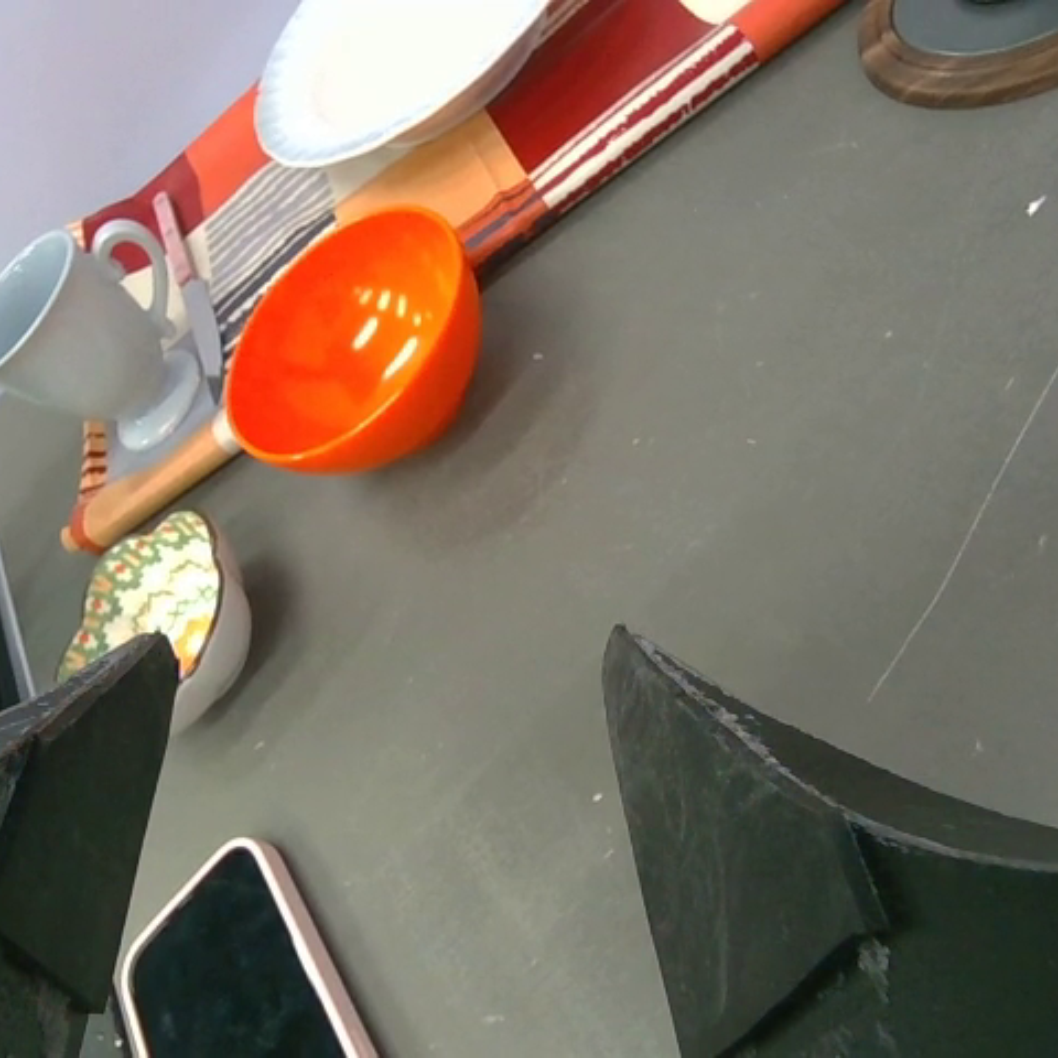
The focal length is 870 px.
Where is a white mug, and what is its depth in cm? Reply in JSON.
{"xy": [56, 336], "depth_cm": 40.2}
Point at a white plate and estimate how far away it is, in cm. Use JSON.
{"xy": [364, 76], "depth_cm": 47.1}
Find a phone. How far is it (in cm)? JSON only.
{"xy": [228, 975], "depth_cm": 28.2}
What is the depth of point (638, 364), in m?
0.30
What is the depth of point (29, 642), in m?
0.47
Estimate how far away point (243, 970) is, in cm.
28.0
